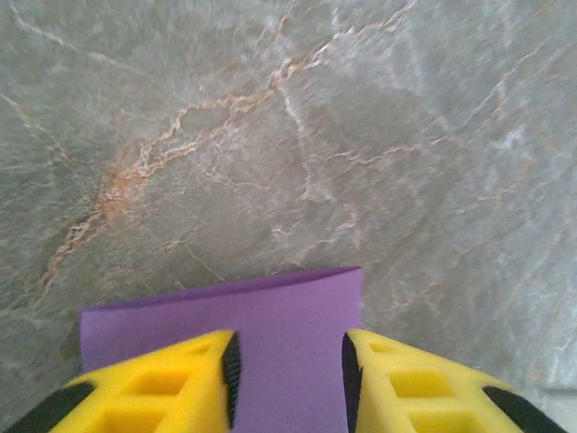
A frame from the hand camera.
Is the paper at (270, 308) left or right of the gripper, and by how much? Use centimeters. Digits only. Count left as positive. +0.6
